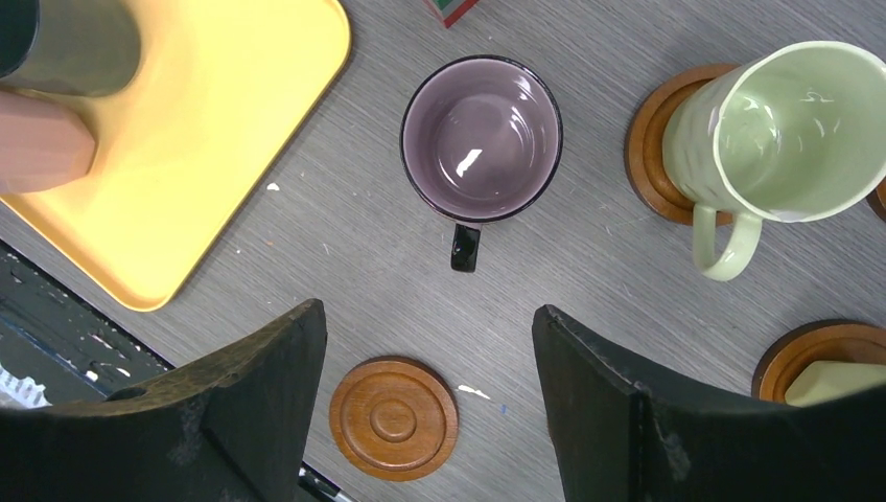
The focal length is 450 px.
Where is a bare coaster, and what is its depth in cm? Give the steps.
Pixel: (392, 417)
Opposite edges: (329, 419), (457, 419)
Apparent span = 457 − 329 = 128 px
Real span ≈ 10.8 cm
Depth = focal length × real span ÷ apparent span = 450 × 10.8 ÷ 128 = 38.0 cm
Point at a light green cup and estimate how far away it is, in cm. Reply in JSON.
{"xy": [788, 130], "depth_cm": 28.7}
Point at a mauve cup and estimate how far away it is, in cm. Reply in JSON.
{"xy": [481, 136], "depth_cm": 32.8}
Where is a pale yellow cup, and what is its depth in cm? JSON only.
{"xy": [836, 381], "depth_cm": 29.2}
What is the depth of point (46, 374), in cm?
41.8
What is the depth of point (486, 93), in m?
0.308
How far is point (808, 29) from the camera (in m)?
0.299
